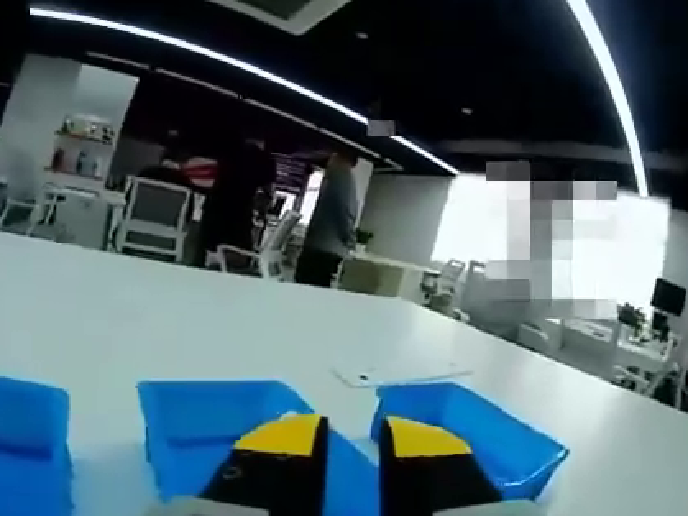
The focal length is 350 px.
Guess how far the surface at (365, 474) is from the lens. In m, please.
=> Depth: 0.186 metres.
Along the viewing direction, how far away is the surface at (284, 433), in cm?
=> I'd estimate 9.4 centimetres.
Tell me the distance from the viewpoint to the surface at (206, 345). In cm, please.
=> The depth is 41.7 centimetres.
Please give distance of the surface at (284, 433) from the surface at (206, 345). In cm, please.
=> That's roughly 36.7 centimetres.
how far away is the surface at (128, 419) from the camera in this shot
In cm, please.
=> About 21.9 centimetres.
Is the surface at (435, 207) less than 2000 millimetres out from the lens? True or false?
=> False
